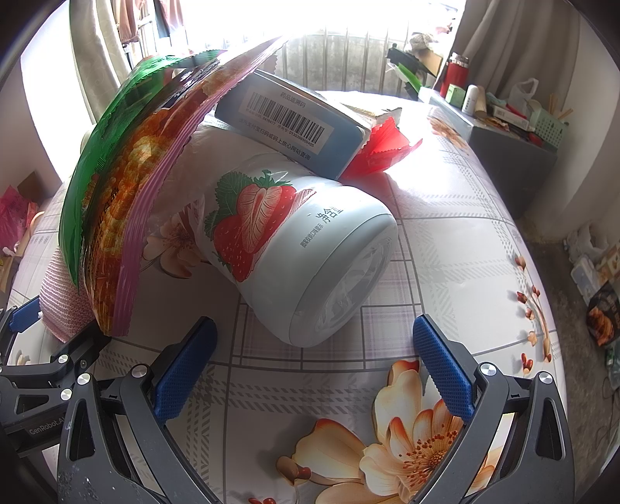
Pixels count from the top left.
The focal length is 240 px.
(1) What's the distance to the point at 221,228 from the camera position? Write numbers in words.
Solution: Three inches.
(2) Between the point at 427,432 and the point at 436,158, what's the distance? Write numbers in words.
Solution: Nine inches.
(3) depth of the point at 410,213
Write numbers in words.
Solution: Six inches.
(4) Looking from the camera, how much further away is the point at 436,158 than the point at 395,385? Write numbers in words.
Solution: Four inches.
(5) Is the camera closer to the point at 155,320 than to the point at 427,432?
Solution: No.
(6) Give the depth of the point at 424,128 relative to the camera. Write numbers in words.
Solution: Nine inches.
